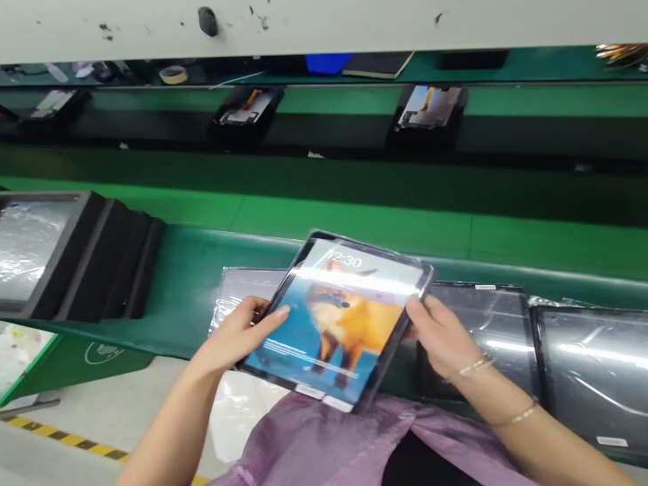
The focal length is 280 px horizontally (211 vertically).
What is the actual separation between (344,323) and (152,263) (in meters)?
0.488

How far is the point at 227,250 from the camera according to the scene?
1.954 feet

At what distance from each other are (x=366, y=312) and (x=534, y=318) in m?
0.328

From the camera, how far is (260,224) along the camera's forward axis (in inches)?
24.56

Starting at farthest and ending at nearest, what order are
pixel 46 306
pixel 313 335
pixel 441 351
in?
pixel 46 306
pixel 313 335
pixel 441 351

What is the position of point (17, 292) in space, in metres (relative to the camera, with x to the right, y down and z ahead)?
(-0.502, 0.105, 0.409)

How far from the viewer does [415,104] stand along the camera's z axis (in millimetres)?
746

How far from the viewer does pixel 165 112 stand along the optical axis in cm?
83.1

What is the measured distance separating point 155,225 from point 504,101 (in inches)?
34.86

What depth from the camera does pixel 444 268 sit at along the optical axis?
53.1 centimetres

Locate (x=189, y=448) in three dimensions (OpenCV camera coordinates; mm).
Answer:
(-132, 266, 238)

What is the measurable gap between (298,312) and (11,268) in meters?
0.518

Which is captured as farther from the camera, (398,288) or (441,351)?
(398,288)

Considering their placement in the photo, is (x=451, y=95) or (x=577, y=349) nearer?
(x=577, y=349)

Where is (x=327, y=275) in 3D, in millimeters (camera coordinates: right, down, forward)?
(3, 52, 338)

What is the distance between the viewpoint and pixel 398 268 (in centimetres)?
34.1

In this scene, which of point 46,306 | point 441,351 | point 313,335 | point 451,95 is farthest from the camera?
point 451,95

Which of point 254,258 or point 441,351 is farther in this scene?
point 254,258

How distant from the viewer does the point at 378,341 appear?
0.314 metres

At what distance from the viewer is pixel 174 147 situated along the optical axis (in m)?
0.767

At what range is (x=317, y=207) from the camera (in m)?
0.638

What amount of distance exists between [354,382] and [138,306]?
0.485 metres

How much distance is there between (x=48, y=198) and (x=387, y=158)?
0.691 m
